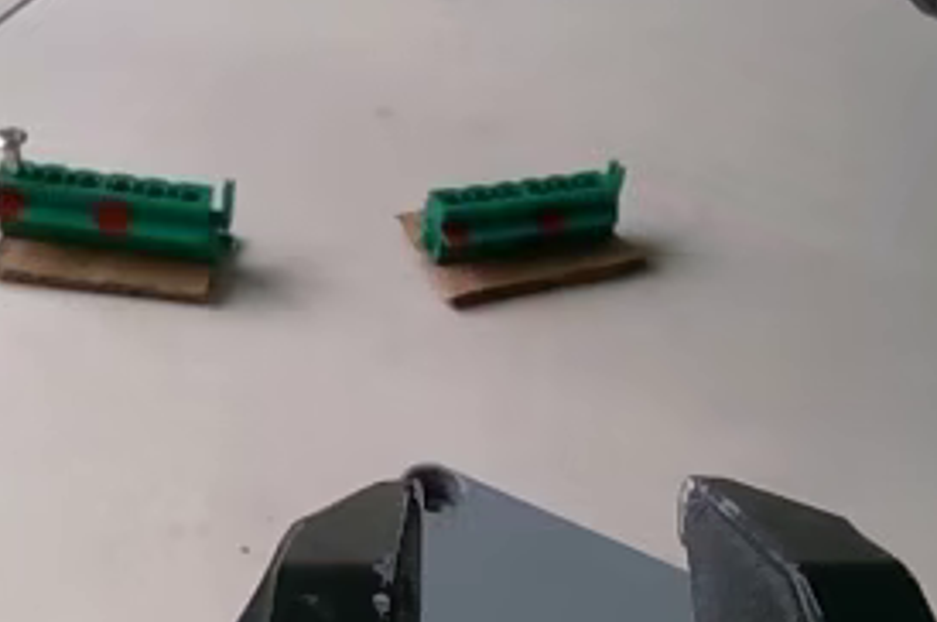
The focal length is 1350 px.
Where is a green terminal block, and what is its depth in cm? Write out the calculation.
Location: (552, 213)
Endpoints: (417, 231), (617, 200)
Apparent size = sqrt((617 - 417)**2 + (231 - 200)**2) = 202 px
True size ~ 4.6 cm
Depth = focal length * true size / apparent size = 1350 * 4.6 / 202 = 30.7 cm
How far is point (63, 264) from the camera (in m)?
0.276
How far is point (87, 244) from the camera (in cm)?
27.9
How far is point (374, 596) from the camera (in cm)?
7.4
